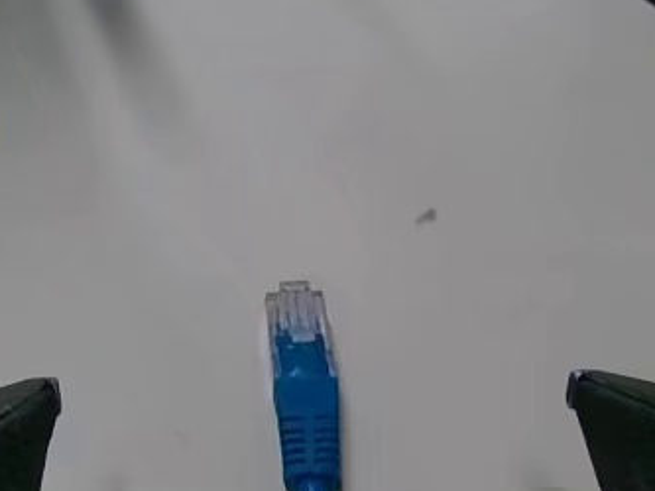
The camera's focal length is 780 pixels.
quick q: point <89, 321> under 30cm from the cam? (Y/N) Y
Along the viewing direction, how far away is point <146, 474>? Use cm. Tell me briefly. Looks like 13.0cm.
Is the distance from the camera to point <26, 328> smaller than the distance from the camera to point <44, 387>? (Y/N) N
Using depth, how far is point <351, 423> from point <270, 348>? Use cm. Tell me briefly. Estimated: 2.2cm.
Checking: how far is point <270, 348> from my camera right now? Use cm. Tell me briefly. Approximately 15.1cm.
